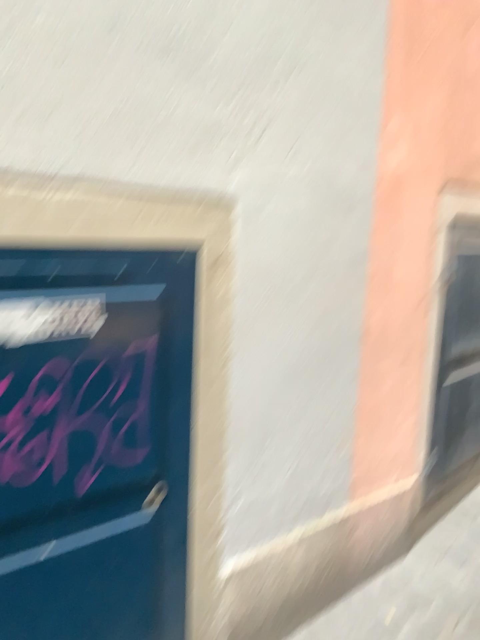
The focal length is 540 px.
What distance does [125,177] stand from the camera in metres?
1.20

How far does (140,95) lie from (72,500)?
0.93 metres

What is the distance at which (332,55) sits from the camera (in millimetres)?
1563

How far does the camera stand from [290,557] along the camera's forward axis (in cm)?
177

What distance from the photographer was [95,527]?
4.20 ft

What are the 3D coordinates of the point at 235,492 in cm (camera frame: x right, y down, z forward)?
(-2, 51, 157)

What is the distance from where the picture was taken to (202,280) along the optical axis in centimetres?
138

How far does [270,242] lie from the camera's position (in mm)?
1514

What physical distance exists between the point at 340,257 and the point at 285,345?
0.35 metres

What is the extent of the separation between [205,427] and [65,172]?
74 centimetres

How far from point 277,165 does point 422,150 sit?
75cm

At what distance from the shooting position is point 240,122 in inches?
54.4

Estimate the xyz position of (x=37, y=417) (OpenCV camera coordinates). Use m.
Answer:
(-0.43, 0.21, 1.14)

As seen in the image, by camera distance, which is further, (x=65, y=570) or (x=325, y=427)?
(x=325, y=427)

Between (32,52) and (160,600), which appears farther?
(160,600)

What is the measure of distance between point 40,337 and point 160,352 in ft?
1.02

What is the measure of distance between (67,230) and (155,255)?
223 millimetres

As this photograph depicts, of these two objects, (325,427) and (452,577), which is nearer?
(325,427)

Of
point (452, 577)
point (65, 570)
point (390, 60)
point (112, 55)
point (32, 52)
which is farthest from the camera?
point (452, 577)

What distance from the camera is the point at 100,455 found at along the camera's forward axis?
49.3 inches

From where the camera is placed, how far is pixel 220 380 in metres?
1.47

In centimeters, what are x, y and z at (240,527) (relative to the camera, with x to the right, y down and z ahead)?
(0, 63, 161)

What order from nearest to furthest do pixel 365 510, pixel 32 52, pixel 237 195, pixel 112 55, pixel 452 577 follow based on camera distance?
pixel 32 52, pixel 112 55, pixel 237 195, pixel 365 510, pixel 452 577
